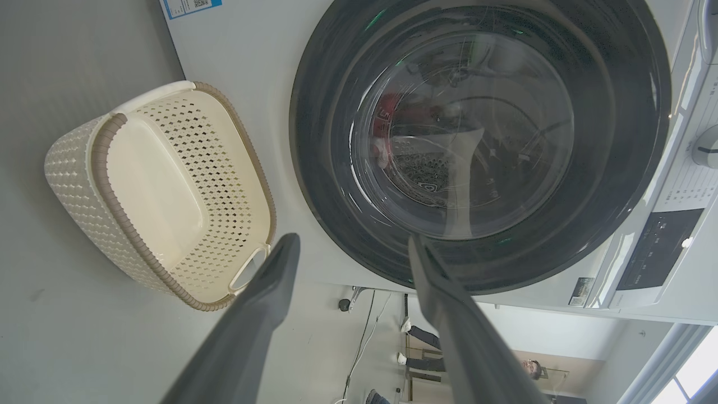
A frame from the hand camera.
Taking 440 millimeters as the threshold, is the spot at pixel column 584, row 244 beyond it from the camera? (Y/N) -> N.
